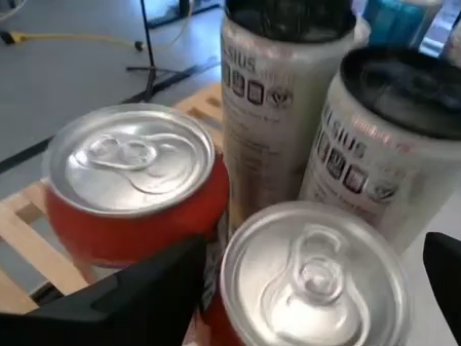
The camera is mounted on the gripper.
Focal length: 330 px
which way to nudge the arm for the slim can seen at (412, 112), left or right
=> right
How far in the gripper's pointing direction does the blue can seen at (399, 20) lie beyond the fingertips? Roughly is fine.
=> about 17 cm
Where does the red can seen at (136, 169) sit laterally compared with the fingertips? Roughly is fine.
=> left by 6 cm
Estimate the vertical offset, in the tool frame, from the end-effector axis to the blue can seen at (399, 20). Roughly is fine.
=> up by 9 cm
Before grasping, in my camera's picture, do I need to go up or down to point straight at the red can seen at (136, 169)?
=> up
